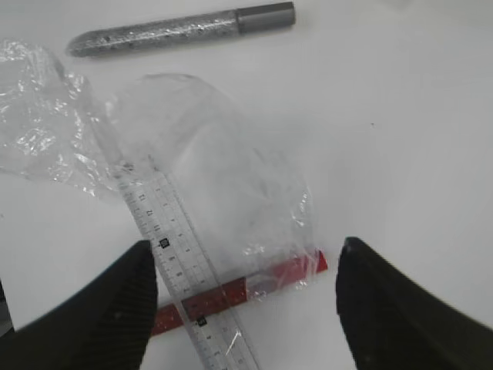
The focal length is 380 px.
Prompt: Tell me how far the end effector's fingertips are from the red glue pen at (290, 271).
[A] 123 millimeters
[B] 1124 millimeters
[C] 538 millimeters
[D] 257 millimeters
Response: [A] 123 millimeters

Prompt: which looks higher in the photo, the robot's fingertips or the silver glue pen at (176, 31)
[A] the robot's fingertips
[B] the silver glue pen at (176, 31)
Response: [B] the silver glue pen at (176, 31)

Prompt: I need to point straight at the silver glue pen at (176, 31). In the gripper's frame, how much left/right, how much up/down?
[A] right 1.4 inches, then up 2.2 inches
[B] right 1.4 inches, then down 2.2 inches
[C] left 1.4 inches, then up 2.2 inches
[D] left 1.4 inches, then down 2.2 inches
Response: [C] left 1.4 inches, then up 2.2 inches

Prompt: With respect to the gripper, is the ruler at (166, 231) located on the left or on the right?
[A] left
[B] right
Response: [A] left

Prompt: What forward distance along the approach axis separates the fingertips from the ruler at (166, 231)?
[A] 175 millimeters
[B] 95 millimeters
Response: [B] 95 millimeters

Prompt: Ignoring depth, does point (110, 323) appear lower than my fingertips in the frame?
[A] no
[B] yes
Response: [B] yes

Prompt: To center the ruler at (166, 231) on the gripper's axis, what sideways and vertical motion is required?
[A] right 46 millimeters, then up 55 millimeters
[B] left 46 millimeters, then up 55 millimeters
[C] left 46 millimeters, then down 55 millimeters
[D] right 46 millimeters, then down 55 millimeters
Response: [C] left 46 millimeters, then down 55 millimeters

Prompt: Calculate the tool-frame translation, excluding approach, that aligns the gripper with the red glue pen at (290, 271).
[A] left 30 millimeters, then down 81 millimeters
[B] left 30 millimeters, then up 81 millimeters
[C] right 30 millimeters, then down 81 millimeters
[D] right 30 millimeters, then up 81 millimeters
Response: [C] right 30 millimeters, then down 81 millimeters

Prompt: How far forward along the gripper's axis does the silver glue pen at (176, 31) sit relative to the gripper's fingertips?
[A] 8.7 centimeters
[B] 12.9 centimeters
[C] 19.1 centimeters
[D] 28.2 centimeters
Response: [B] 12.9 centimeters

